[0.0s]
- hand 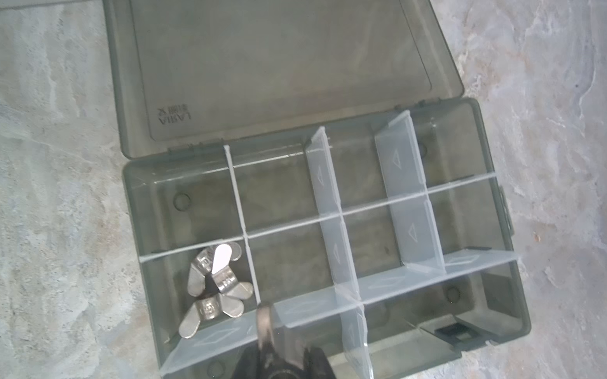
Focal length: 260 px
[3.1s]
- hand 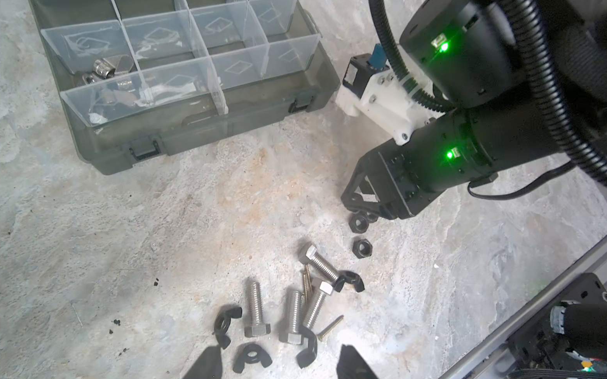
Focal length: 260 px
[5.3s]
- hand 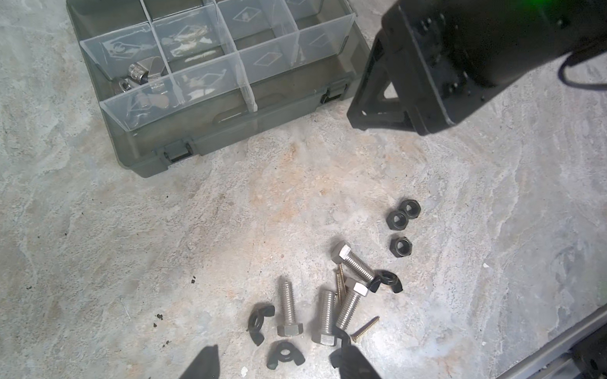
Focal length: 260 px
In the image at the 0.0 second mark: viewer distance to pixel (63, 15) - 22.8 centimeters
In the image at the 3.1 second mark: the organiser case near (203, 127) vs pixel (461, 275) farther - pixel (461, 275)
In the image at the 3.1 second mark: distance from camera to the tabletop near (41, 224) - 23.6 centimeters
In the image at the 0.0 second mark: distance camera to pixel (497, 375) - 27.6 centimeters
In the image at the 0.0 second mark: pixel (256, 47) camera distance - 26.0 centimeters
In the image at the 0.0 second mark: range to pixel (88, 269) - 20.1 centimeters
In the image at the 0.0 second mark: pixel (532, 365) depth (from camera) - 28.7 centimeters
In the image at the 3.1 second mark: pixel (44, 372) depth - 20.0 centimeters
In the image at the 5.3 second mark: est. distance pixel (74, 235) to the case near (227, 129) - 19.7 centimeters
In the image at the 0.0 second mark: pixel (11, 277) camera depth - 18.8 centimeters
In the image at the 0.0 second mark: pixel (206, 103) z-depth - 24.1 centimeters
